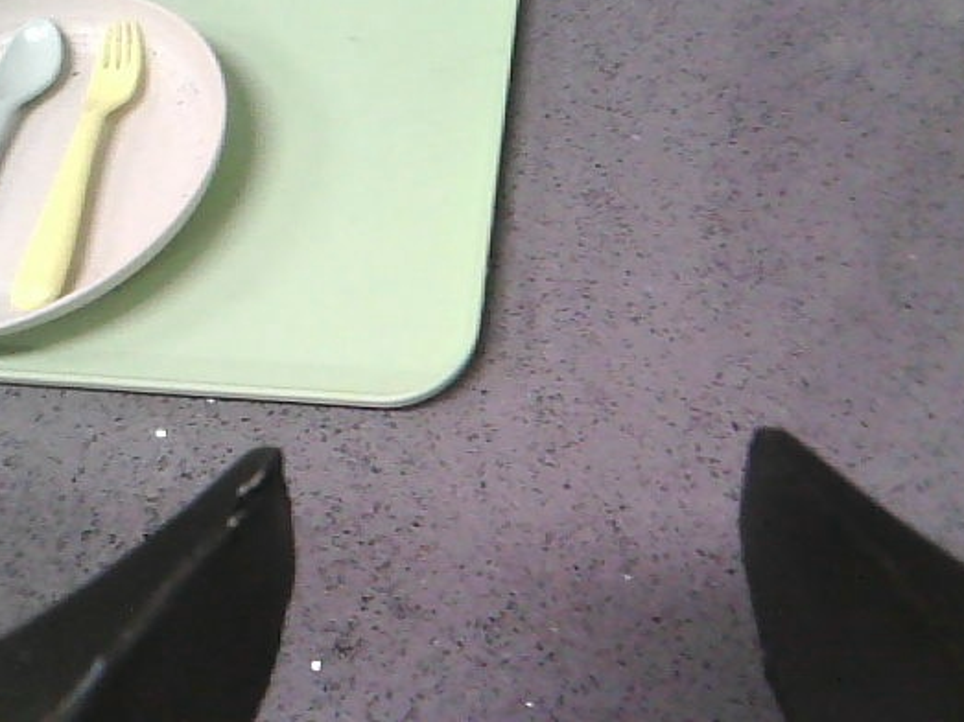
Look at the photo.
Closer to the jaws, the tray at 321,279 or is it the fork at 43,271?
=> tray
Find: distance between gripper tips and the plate at 161,146. (Unit: cm)
=> 35.0
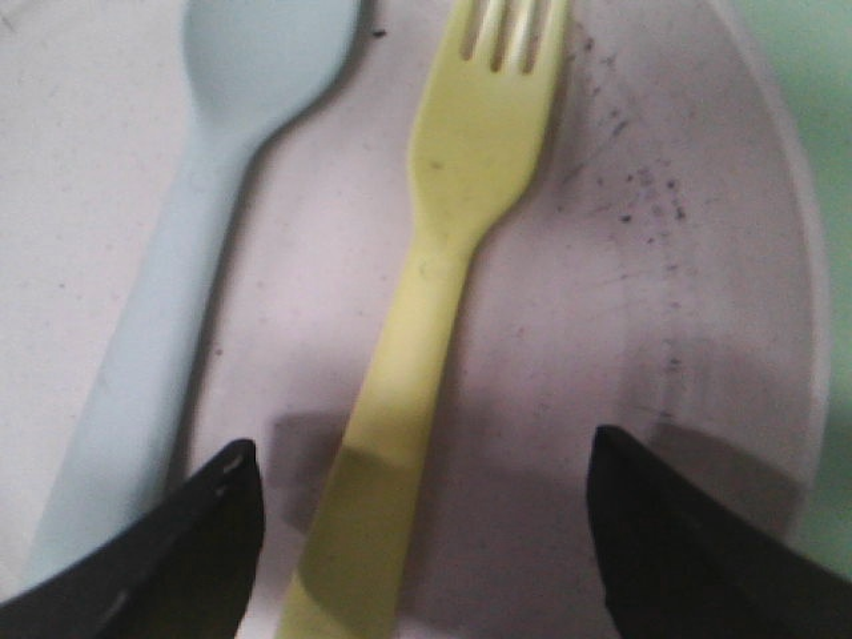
Find: distance between gripper tips and the fork at 481,127. (Unit: cm)
=> 6.6
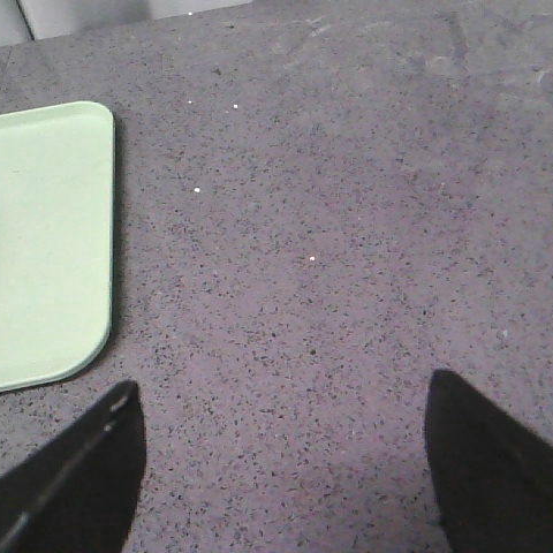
Find: distance between gripper tips and the tray at 14,187. (Unit: cm)
=> 40.6
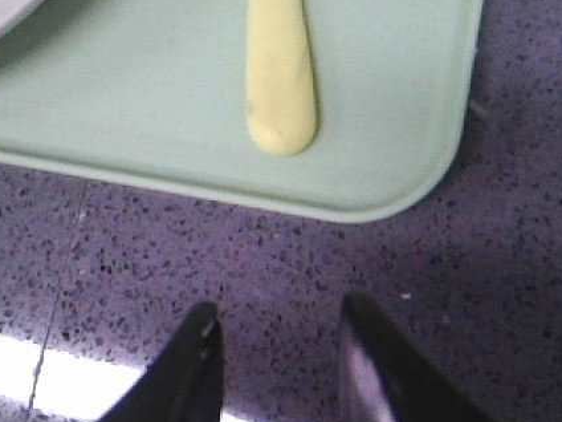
Find: distance between gripper tips and the tray at 114,85. (Unit: cm)
=> 13.4
